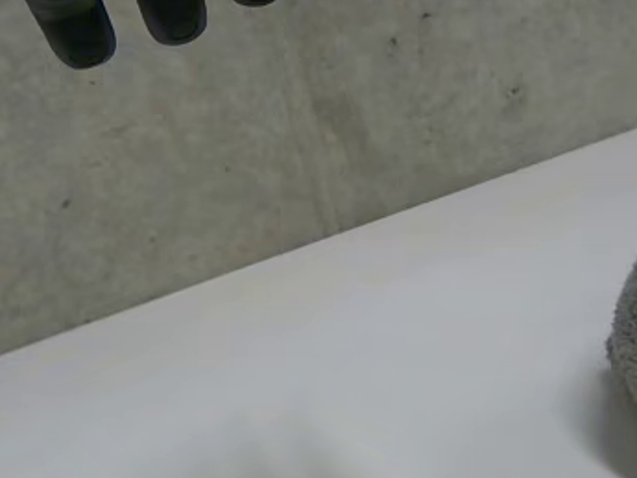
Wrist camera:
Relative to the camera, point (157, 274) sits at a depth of 63.7 centimetres.
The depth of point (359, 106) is 66.2 centimetres.
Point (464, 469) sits 28.7 centimetres from the camera.
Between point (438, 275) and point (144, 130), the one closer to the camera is point (438, 275).
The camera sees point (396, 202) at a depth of 69.0 centimetres.
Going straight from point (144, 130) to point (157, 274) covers 12.1 centimetres.
